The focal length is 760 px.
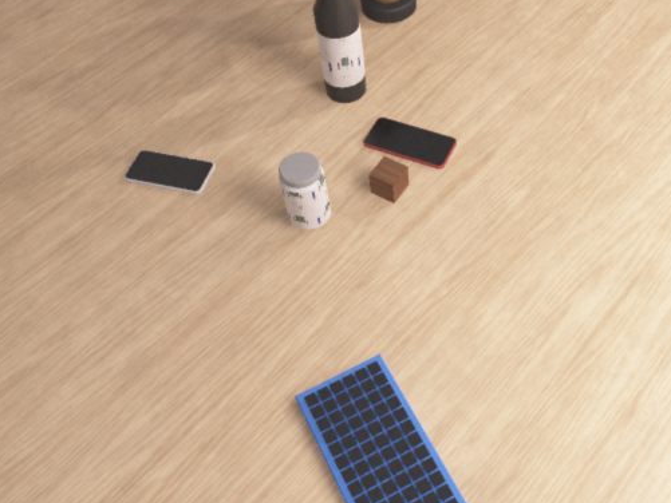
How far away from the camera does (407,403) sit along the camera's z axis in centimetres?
101.8

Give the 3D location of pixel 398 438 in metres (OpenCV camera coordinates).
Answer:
(0.082, 0.240, 0.989)

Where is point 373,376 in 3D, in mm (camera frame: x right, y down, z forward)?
(52, 170, 1045)

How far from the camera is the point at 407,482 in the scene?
956 mm

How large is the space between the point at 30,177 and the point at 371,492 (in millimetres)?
822

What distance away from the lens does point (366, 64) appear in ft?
4.684

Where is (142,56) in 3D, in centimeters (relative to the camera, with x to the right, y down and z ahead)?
(-38.3, -38.8, 150.9)

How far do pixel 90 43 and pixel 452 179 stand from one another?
817 mm

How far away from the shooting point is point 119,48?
1531 mm

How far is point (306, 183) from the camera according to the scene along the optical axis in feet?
3.689

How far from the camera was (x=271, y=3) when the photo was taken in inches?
61.72

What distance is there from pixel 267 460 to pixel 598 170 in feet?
2.271

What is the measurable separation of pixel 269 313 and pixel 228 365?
0.320 ft

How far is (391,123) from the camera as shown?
1321 millimetres

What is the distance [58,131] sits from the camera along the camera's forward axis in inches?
55.52

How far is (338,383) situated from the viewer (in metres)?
1.042

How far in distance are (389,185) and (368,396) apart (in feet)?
1.138
